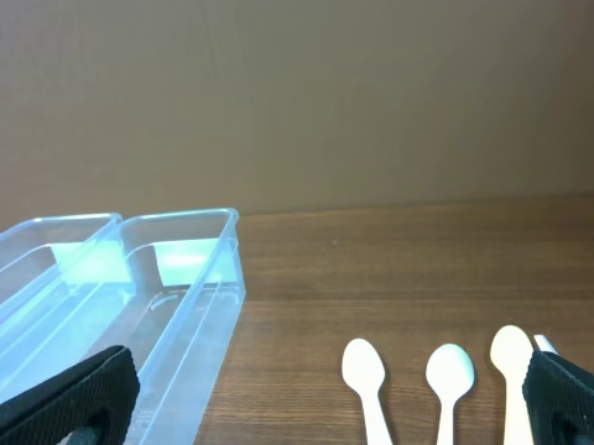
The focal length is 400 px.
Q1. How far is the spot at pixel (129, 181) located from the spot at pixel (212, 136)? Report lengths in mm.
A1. The distance is about 169 mm.

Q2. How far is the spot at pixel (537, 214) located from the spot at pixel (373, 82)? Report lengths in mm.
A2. The distance is about 290 mm.

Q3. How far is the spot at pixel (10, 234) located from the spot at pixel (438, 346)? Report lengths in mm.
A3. The distance is about 460 mm.

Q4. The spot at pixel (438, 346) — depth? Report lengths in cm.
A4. About 34 cm.

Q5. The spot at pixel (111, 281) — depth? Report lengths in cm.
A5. It's 45 cm away.

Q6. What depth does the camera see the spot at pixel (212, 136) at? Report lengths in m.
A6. Its depth is about 0.62 m.

